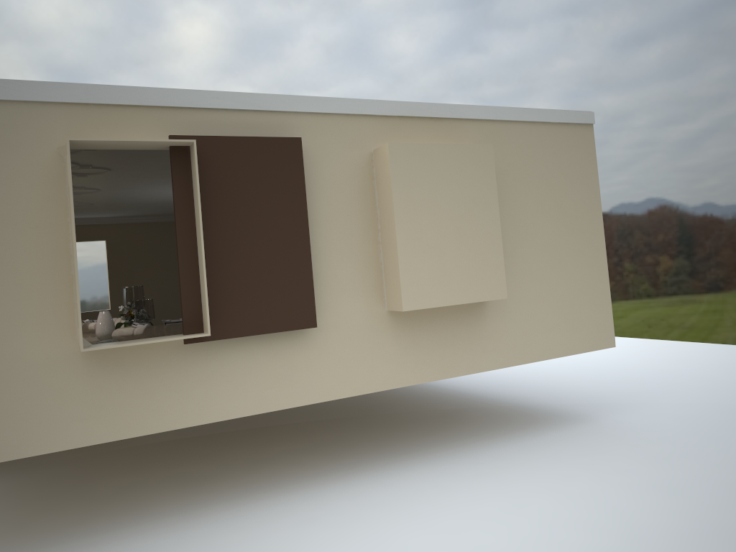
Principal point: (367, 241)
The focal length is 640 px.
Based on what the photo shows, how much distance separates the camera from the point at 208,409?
15.0 feet

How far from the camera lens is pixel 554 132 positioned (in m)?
6.30

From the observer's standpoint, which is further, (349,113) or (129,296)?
(129,296)

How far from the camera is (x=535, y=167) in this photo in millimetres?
6153

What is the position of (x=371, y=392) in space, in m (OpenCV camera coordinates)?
(0.03, 1.22, 5.19)

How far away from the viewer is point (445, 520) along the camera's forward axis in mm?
4275

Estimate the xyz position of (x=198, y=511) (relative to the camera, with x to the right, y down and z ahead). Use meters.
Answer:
(-1.29, 2.05, 4.84)

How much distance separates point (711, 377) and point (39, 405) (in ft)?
24.6

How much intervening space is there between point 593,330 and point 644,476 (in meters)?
1.81

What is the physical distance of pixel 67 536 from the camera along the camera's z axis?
457 cm

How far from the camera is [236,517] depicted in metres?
4.66

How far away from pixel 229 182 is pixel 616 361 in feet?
24.0

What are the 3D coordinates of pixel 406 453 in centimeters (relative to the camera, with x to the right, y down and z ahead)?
(36, 195, 588)

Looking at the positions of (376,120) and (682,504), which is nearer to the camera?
(682,504)

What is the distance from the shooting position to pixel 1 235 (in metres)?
4.09

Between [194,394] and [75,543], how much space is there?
1.29 m

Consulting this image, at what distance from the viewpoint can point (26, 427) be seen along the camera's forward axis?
4067 millimetres

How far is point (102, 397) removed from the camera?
14.0 ft

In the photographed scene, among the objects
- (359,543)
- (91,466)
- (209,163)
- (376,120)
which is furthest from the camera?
(91,466)

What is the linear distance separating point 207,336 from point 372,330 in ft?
4.54

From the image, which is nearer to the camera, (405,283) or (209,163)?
(209,163)

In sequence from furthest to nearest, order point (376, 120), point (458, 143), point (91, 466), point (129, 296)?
point (129, 296), point (91, 466), point (458, 143), point (376, 120)

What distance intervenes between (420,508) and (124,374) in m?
2.27
